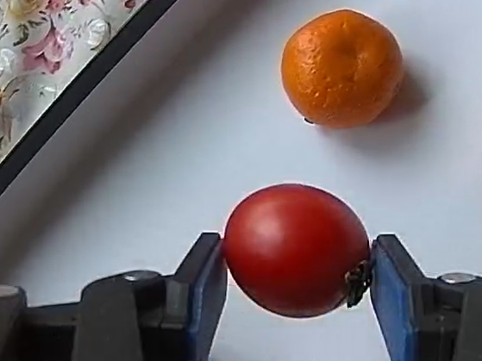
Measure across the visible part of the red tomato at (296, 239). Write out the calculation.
Actual size: about 2.7 cm
Endpoints: (296, 183), (296, 318)
Apparent size = 318 - 183 = 135 px
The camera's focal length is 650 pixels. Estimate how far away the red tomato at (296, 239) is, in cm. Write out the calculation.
Distance from the camera = focal length * actual size / apparent size = 650 * 2.7 / 135 = 13.0 cm
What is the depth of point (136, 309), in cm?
9.2
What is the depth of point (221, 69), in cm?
27.0
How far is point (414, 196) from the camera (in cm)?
23.3
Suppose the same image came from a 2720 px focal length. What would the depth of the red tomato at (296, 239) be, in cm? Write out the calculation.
Distance from the camera = focal length * actual size / apparent size = 2720 * 2.7 / 135 = 54.4 cm
